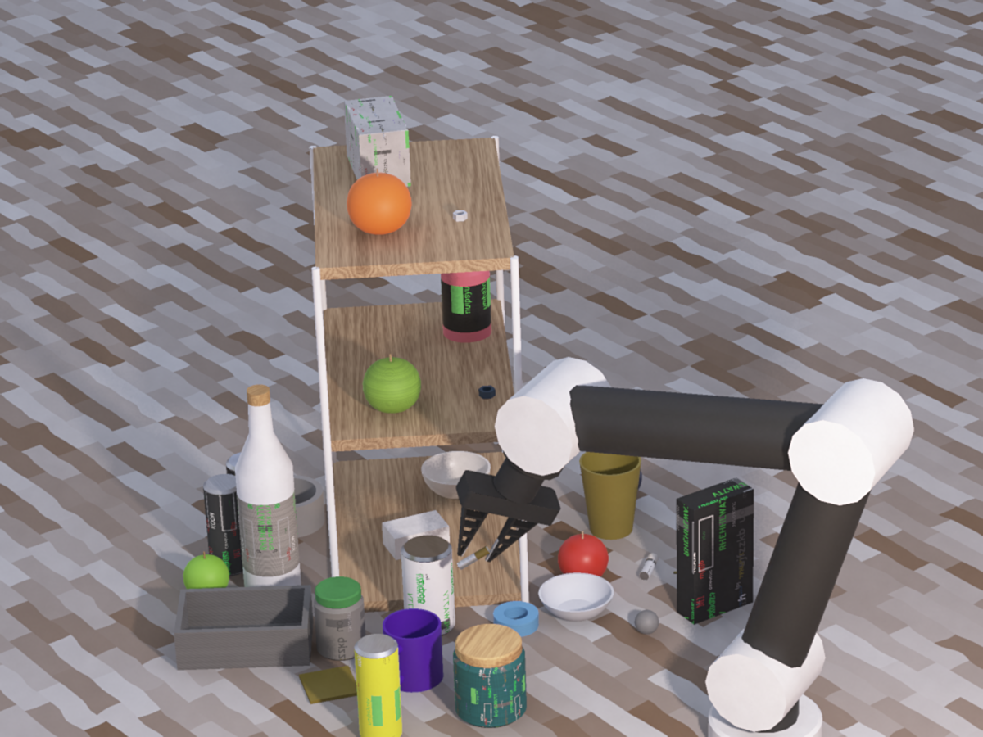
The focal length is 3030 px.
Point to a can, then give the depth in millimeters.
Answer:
(429, 577), 3904 millimeters

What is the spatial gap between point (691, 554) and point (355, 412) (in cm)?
47.6

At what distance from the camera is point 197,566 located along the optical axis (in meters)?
4.030

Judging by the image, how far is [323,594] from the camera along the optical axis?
12.708ft

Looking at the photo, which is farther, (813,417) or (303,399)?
(303,399)

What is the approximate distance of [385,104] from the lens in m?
4.042

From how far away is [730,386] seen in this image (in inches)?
179.35

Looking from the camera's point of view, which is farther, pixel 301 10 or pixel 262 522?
pixel 301 10

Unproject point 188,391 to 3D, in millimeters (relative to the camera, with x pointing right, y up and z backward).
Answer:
(-460, -34, -4598)

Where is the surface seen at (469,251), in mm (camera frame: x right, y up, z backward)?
(-27, 147, -3810)

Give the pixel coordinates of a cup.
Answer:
(610, 493)

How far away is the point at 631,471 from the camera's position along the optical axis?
4.110 metres

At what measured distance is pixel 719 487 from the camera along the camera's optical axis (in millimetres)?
3929

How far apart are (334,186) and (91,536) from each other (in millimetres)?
625

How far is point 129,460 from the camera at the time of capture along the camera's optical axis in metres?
4.408

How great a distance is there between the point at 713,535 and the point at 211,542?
687 mm

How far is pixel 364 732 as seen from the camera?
3.729 metres

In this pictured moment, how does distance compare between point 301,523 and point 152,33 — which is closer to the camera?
point 301,523

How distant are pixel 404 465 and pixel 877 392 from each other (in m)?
1.040
